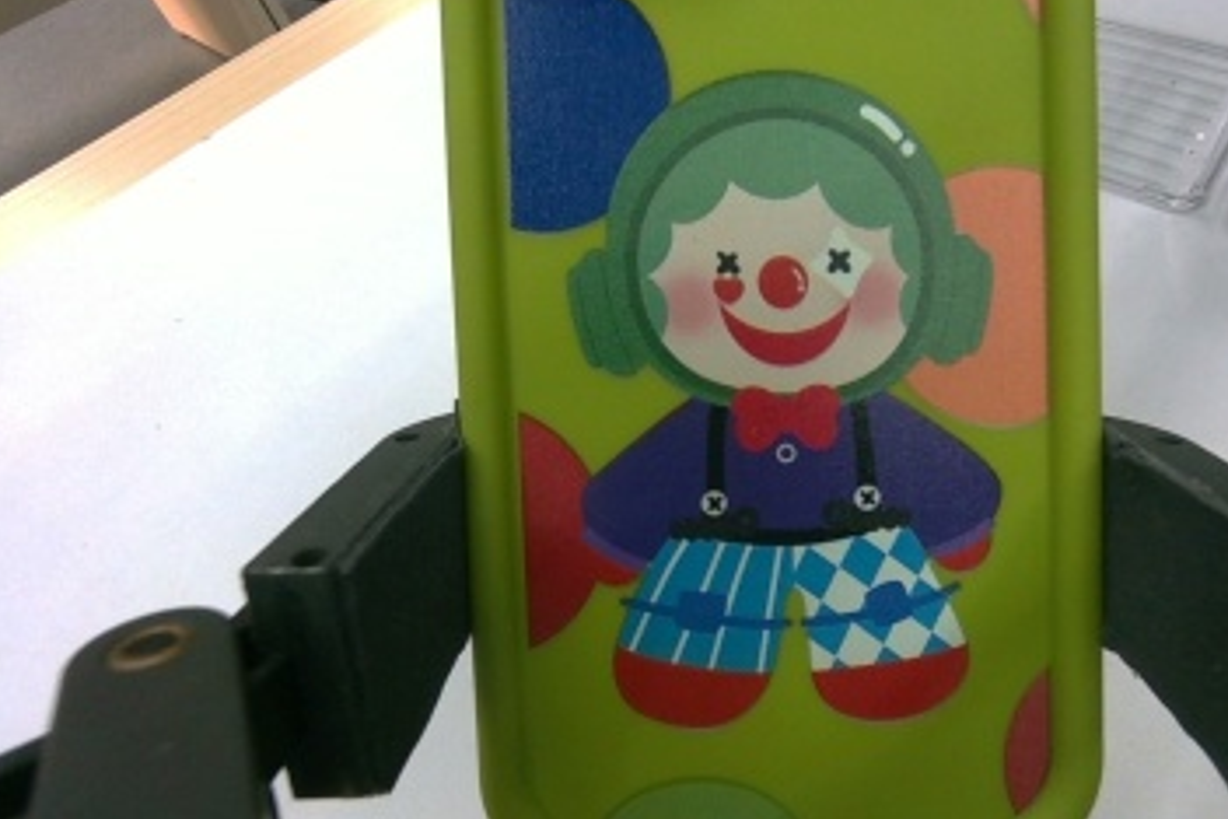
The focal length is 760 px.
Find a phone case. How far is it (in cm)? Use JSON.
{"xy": [771, 166], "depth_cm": 8.0}
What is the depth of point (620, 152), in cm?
8.0
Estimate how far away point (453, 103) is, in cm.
8.0
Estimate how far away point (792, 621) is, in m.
0.08
